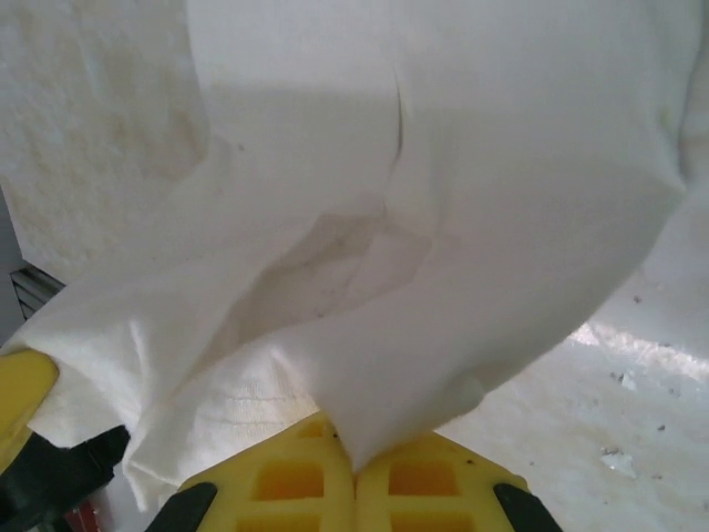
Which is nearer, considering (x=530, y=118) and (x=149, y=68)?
(x=530, y=118)

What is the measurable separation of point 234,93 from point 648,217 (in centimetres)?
21.4

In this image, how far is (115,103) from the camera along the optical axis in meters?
0.317

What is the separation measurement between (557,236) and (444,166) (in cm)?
5.5

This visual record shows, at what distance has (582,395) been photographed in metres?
0.195

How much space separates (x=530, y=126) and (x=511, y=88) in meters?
0.017

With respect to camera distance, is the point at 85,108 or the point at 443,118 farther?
the point at 85,108

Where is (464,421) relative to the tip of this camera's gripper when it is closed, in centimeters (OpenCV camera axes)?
(6.0, 4.7, 14.5)

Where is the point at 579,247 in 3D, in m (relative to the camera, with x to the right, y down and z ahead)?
(0.085, -0.009, 0.164)

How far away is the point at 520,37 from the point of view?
15.9 centimetres

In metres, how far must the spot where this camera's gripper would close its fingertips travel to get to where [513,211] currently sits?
0.122

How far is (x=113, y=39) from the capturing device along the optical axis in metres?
0.293

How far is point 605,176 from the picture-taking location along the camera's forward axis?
0.158m

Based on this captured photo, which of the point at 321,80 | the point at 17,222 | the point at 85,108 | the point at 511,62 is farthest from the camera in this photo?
the point at 17,222

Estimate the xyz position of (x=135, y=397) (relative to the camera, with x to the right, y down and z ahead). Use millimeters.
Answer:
(-86, 49, 169)

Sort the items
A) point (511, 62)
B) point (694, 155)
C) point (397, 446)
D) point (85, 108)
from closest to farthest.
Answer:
point (397, 446), point (694, 155), point (511, 62), point (85, 108)

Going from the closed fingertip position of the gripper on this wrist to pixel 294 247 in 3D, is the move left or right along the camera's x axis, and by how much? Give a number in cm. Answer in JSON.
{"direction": "left", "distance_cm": 3.1}

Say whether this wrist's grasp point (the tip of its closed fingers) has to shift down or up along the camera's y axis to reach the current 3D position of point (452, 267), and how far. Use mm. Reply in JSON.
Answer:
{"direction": "up", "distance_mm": 37}

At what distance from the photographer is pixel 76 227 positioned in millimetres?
427

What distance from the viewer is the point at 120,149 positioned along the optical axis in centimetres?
33.4

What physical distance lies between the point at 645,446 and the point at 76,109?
0.439 m

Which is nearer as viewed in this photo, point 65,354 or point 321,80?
point 65,354

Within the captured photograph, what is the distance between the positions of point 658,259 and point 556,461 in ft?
0.373

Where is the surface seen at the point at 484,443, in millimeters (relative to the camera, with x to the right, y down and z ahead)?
(71, 94, 235)

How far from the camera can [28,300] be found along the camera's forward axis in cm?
58.9

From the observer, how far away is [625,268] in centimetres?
16.4
